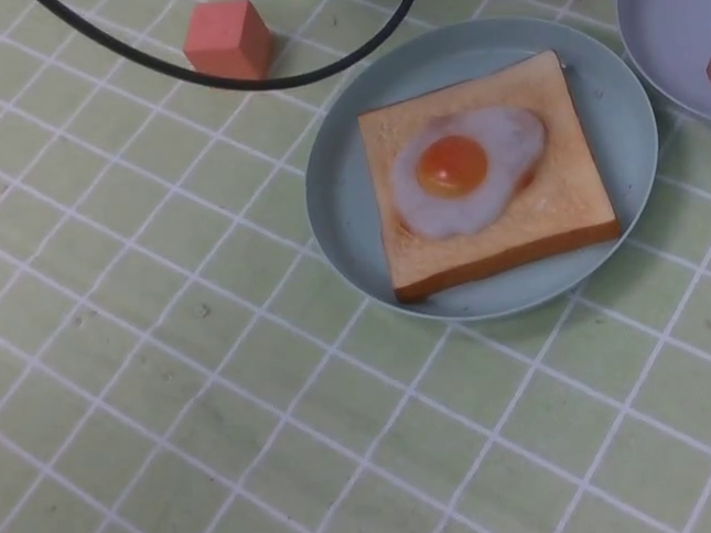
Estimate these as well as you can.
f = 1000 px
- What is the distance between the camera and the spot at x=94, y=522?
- About 50.4 cm.
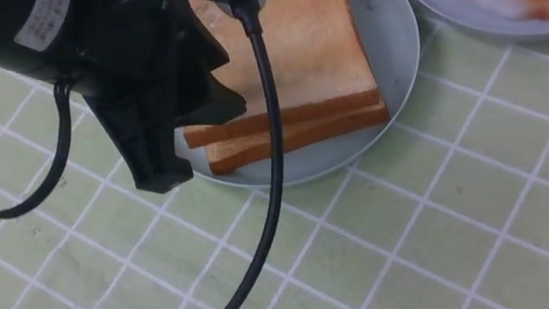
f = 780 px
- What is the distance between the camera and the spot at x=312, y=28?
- About 48.3 cm.
